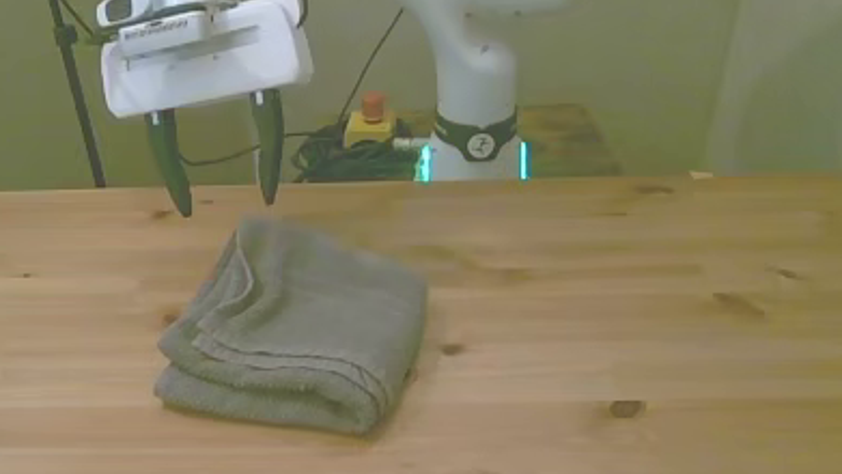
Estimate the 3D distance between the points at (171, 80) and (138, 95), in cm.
3.7
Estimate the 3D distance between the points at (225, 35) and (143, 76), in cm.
9.0
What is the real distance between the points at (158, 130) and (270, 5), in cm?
15.9
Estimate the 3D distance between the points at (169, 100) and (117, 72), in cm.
5.9
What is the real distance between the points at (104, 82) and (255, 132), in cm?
15.6
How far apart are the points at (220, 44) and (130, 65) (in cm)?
9.4
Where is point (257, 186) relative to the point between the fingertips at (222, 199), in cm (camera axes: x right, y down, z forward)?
3.5, -1.0, -2.6
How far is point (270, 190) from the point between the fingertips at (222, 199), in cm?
4.8
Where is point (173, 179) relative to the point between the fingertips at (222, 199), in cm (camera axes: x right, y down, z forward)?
-4.6, -1.8, 0.2
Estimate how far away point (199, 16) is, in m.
0.739
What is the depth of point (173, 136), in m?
0.789
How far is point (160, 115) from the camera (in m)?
0.781
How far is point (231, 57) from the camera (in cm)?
74.1
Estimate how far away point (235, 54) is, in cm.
73.9
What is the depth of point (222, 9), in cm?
73.8
